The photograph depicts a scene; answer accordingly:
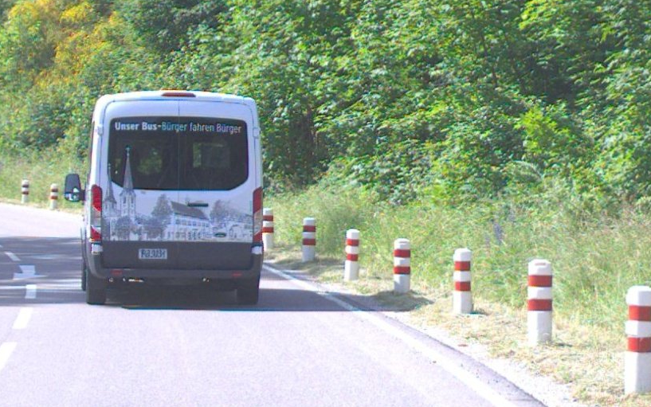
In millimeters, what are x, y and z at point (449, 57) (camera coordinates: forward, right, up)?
(50720, 2297, 2693)

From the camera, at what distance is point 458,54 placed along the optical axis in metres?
51.0

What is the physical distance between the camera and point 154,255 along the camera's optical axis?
98.6 feet

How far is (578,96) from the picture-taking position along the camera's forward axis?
44493mm

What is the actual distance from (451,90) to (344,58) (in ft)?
33.3

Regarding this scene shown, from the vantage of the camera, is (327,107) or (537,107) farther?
(327,107)

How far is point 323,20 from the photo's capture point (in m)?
57.2

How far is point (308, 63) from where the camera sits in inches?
2272

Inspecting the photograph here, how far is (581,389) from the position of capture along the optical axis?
1913 centimetres

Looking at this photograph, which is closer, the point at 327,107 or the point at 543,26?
the point at 543,26

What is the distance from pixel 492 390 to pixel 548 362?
291cm

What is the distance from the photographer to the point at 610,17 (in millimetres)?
38759

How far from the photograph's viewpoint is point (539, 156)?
41.4 metres

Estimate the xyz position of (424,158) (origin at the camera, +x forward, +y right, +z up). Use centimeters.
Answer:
(5109, 185, 84)

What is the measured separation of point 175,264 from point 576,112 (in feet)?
33.2

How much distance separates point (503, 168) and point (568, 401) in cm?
2614

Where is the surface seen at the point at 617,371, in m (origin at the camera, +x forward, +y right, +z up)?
(19.67, 2.10, -1.21)

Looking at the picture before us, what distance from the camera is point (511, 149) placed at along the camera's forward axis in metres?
44.6

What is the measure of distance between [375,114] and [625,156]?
13104 millimetres

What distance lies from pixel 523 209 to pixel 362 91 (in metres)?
11.3
